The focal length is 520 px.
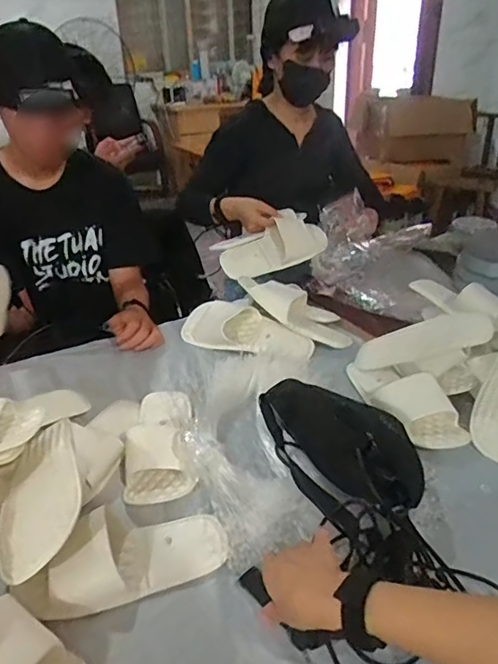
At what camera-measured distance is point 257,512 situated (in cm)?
62.5

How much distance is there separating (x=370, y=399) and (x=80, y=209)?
884 mm

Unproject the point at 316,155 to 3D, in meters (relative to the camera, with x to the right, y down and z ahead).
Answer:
(0.190, -0.502, 1.470)

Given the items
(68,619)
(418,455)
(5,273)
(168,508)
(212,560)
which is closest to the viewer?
(68,619)

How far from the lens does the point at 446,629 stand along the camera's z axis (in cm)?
38.0

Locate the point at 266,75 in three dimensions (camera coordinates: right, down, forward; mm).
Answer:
(48, -687, 1390)

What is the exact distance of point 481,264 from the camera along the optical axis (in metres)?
1.192

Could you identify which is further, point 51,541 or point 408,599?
point 51,541

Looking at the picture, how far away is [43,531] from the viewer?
54.4 cm

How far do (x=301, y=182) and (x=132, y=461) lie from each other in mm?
1061

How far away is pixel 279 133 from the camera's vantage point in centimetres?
144.7

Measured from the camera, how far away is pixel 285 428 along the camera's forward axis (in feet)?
2.621

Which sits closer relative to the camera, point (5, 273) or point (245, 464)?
point (245, 464)

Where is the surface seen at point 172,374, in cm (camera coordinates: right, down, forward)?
(-14.1, 7.8, 95.5)

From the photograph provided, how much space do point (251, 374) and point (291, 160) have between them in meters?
0.817

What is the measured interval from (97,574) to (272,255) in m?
0.866

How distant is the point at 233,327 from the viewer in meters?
1.042

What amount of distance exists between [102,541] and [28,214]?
3.046 ft

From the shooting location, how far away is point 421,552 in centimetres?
55.8

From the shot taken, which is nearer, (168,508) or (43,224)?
(168,508)

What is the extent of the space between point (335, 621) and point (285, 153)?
1280mm

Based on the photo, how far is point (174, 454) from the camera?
27.63 inches

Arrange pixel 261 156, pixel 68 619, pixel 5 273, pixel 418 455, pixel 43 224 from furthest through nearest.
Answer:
pixel 261 156
pixel 43 224
pixel 5 273
pixel 418 455
pixel 68 619
